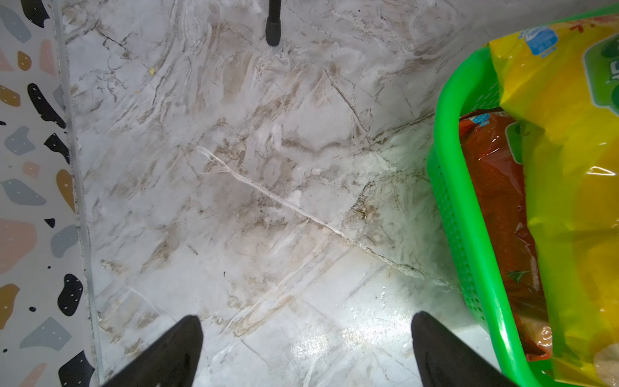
> left or right to line up w/ the yellow bag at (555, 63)? Use a full sentence.
Compared with the jaws, the yellow bag is off to the right.
> Must the end effector translate rightward to align with the basket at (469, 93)? Answer yes or no.
Yes.
